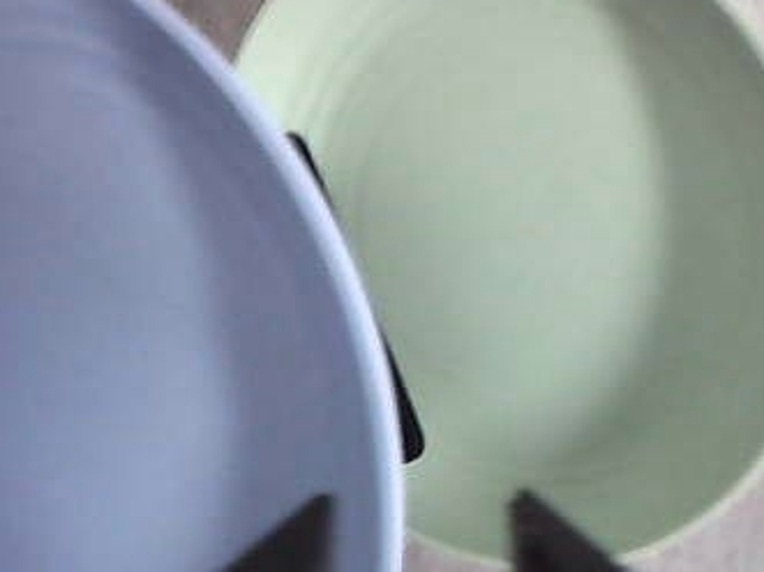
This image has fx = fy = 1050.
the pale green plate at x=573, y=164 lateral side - right
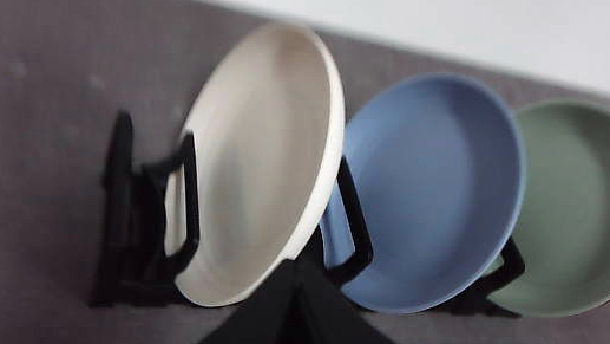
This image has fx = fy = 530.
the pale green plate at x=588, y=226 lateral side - right
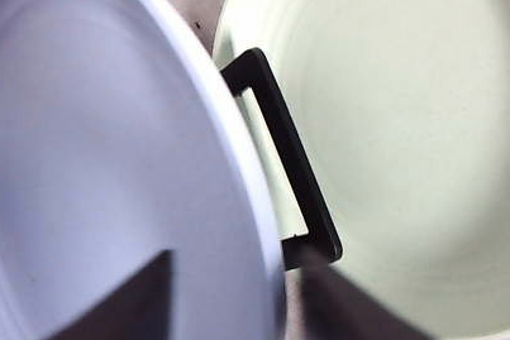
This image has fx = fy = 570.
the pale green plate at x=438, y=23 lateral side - right
